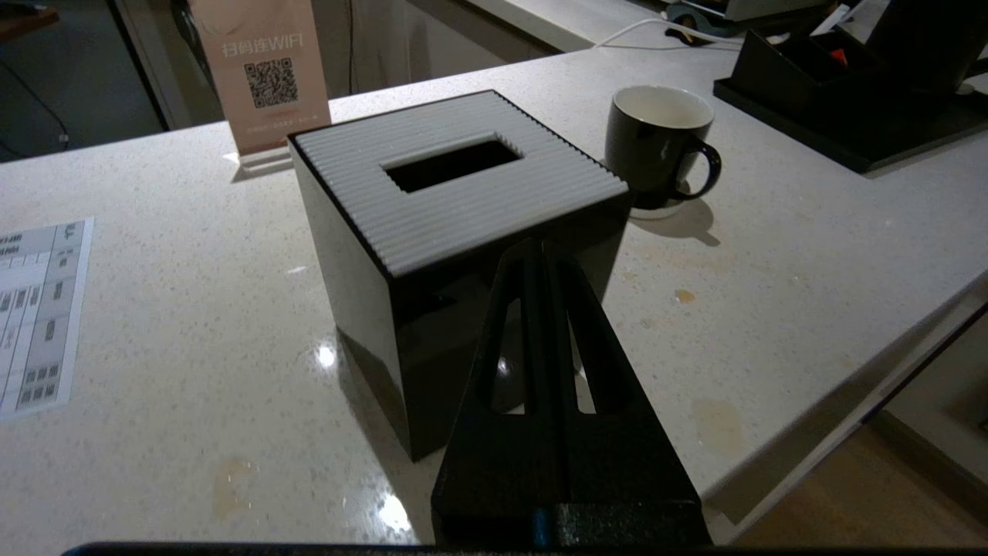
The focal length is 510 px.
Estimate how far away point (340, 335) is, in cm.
36.0
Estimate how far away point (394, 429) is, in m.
0.304
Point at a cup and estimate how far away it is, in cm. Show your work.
Location: (643, 103)
Edge pixels: (651, 86), (669, 204)
Size in pixels = √((669 - 651)² + (204 - 86)²) = 119 px
Real size ≈ 11.6 cm
Depth = focal length × real size / size in pixels = 510 × 11.6 / 119 = 49.7 cm
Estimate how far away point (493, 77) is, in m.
0.713
